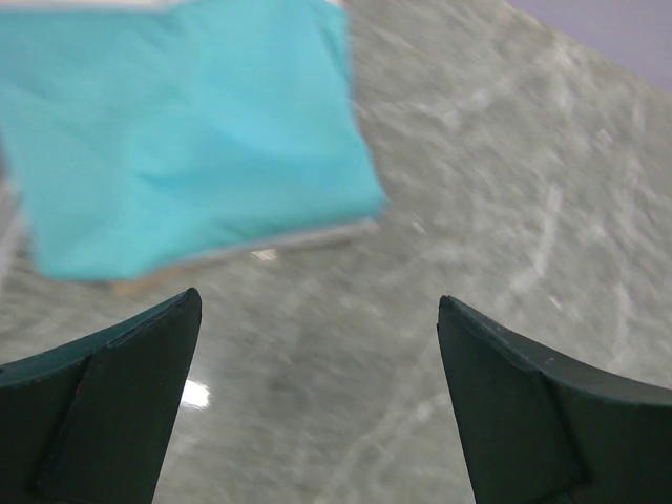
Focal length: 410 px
How far to the left or right of where the gripper is pointing is the folded teal t-shirt @ (190,137), in centimetres? Answer: left 10.0
How much more forward travel do the fingers need to be level with the folded teal t-shirt @ (190,137), in centimetres? Digits only. Answer: 16.9
